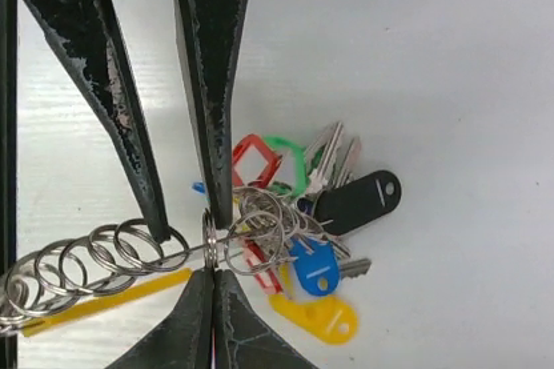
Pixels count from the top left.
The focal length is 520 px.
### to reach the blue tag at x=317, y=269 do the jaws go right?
yep

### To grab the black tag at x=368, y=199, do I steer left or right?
right

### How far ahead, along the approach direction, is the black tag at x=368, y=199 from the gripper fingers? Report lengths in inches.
around 3.3 in

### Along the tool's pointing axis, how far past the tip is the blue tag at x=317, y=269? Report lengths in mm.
around 57 mm

